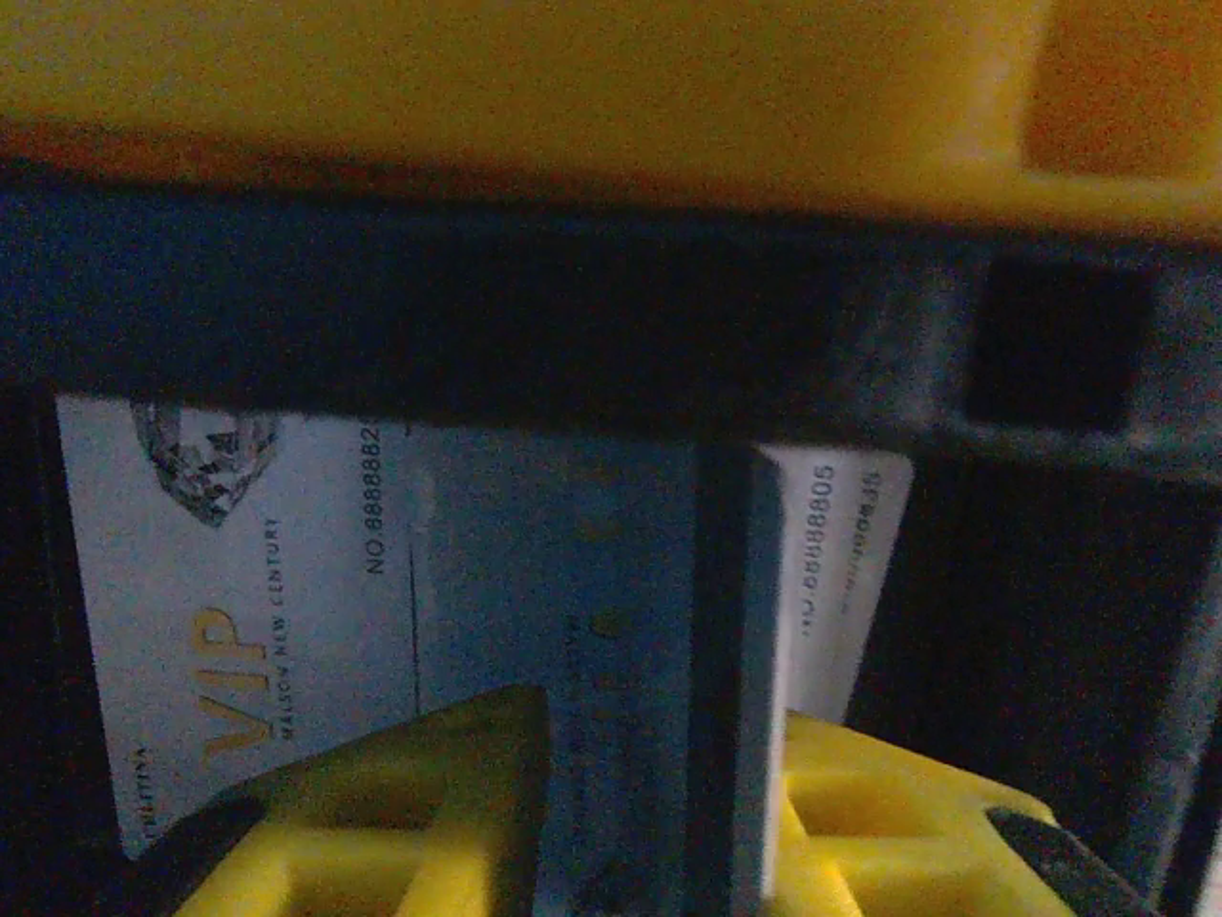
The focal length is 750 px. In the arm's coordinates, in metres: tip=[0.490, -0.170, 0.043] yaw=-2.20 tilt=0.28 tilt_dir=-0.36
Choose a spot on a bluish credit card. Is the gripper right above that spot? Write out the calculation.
Bluish credit card: pixel (573, 574)
Going straight down, the gripper lands at: (629, 676)
Offset right in the picture: about -0.007 m
Offset up in the picture: about 0.015 m
Picture right, in the arm's axes = (cos(yaw), sin(yaw)) = (cos(-2.20), sin(-2.20)) = (-0.589, -0.808)
Picture up, in the arm's axes = (-sin(yaw), cos(yaw)) = (0.808, -0.589)
Move = offset right * picture right + offset up * picture up = -0.007 * (-0.589, -0.808) + 0.015 * (0.808, -0.589) = (0.016, -0.003) m
New position = tip + move = (0.490, -0.170) + (0.016, -0.003) = (0.506, -0.173) m
Length of the move = sqrt(0.016^2 + (-0.003)^2) = 0.016 m
Lined up (within 0.02 m)? 0.016 < 0.02, so yes
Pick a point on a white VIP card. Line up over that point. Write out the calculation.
White VIP card: pixel (230, 574)
Going straight down, the gripper lands at: (629, 676)
Offset right in the picture: about -0.059 m
Offset up in the picture: about 0.014 m
Picture right, in the arm's axes = (cos(yaw), sin(yaw)) = (cos(-2.20), sin(-2.20)) = (-0.589, -0.808)
Picture up, in the arm's axes = (-sin(yaw), cos(yaw)) = (0.808, -0.589)
Move = offset right * picture right + offset up * picture up = -0.059 * (-0.589, -0.808) + 0.014 * (0.808, -0.589) = (0.046, 0.039) m
New position = tip + move = (0.490, -0.170) + (0.046, 0.039) = (0.536, -0.131) m
Length of the move = sqrt(0.046^2 + 0.039^2) = 0.060 m
Lined up before the move (within 0.02 m)? 0.060 >= 0.02, so no
